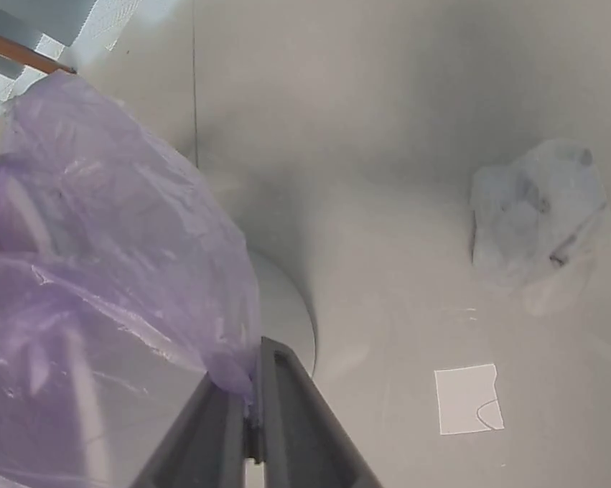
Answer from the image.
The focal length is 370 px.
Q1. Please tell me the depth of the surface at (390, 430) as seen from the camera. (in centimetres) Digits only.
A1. 30.1

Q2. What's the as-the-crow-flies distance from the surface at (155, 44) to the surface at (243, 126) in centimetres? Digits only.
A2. 17.9

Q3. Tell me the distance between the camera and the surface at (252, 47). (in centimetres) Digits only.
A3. 34.3

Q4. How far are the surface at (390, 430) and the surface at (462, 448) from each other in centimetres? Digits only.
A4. 5.9

